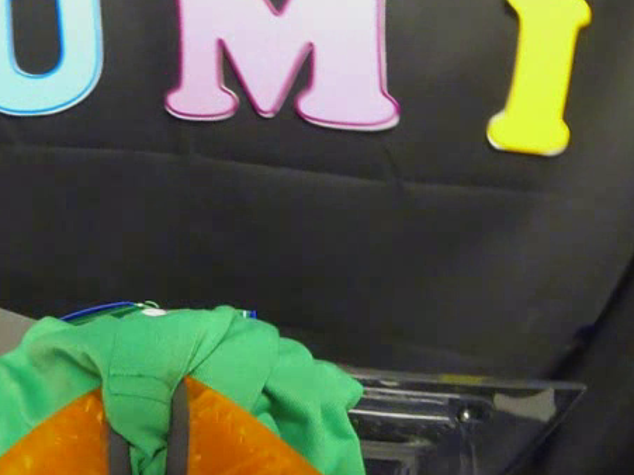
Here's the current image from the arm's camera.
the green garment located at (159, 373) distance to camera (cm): 13.4
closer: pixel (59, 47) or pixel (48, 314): pixel (59, 47)
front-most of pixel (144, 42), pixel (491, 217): pixel (144, 42)
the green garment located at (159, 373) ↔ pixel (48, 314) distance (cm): 92.1
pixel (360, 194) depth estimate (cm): 74.3
